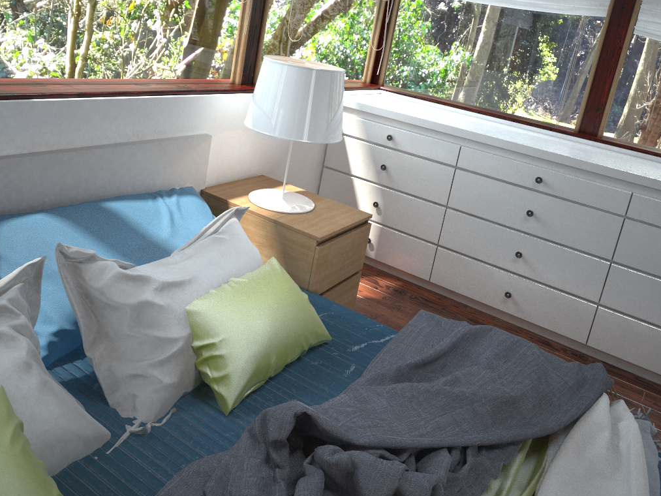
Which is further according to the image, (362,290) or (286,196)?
(362,290)

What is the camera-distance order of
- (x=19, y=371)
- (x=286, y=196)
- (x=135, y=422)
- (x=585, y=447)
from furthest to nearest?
(x=286, y=196) > (x=585, y=447) > (x=135, y=422) > (x=19, y=371)

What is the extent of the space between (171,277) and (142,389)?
0.28 metres

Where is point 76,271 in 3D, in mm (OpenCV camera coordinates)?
(-625, 56, 1433)

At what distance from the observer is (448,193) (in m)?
2.88

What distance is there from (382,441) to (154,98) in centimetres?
140

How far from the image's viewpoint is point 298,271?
219 centimetres

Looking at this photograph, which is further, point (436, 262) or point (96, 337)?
point (436, 262)

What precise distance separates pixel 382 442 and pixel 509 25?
8.91 feet

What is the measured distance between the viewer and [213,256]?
173 cm

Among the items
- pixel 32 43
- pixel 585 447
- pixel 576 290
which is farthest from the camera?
pixel 576 290

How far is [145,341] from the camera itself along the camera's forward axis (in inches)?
58.0

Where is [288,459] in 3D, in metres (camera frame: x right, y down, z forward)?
(-0.08, 0.41, 1.21)

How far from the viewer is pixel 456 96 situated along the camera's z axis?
3.44m

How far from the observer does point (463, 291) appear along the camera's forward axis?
9.76ft

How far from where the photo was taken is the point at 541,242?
271 centimetres

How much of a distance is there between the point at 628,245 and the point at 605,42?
1.18 metres

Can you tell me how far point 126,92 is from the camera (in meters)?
1.91

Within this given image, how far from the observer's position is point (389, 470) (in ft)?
3.70

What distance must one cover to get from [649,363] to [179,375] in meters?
2.10

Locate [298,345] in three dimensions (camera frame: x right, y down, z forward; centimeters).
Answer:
(-9, 27, 169)

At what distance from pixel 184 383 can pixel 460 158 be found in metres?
1.82

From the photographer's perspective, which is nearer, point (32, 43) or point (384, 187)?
point (32, 43)
